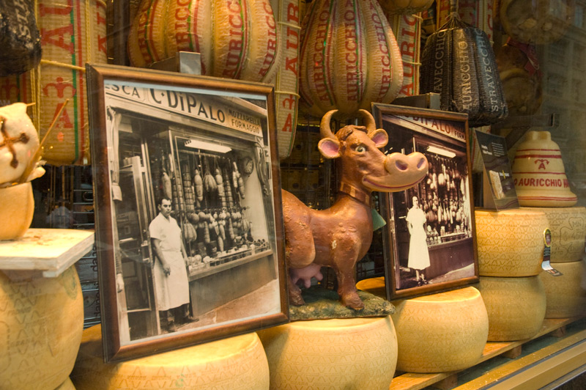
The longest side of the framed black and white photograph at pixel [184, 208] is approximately 2 feet.
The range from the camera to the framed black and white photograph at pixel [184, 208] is 6 feet.
